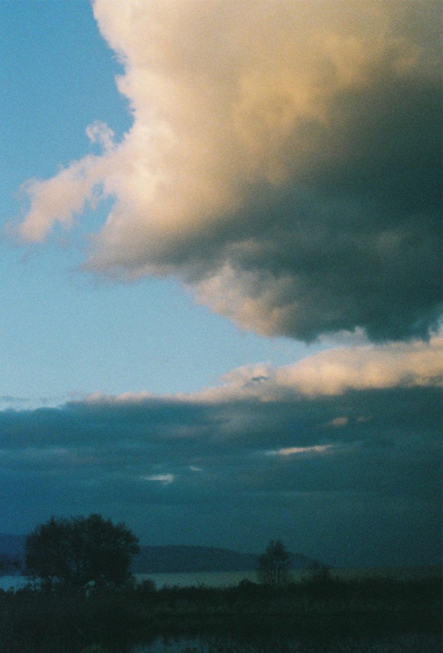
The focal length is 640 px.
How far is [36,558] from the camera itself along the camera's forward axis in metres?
70.8

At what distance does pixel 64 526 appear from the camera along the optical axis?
72.8 meters

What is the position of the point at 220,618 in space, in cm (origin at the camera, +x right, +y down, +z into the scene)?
(-9, 2442, 5359)

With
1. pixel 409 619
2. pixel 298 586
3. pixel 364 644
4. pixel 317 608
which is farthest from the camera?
pixel 298 586

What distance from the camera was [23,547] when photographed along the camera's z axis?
73.7 meters

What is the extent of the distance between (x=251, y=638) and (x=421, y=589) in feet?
98.9

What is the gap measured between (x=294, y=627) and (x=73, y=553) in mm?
34126

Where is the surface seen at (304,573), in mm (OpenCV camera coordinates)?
(9559, 28354, 73688)

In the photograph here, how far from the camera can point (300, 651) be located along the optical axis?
93.0ft

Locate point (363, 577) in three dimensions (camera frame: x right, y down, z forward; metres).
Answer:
(15.36, 27.22, 69.44)

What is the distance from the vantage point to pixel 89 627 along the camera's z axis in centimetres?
4175

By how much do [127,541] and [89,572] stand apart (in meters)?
5.23

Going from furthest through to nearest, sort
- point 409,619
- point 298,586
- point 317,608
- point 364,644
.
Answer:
1. point 298,586
2. point 317,608
3. point 409,619
4. point 364,644

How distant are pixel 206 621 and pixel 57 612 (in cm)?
1679

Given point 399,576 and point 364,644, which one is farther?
point 399,576

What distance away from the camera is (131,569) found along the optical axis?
7362cm

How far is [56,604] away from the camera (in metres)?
40.9

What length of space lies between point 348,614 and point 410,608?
19.2 ft

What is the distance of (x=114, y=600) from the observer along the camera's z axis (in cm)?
4869

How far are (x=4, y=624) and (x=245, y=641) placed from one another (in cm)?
1344

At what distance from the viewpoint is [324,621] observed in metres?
47.7

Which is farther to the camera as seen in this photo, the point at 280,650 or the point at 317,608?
the point at 317,608

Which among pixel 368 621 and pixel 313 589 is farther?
pixel 313 589
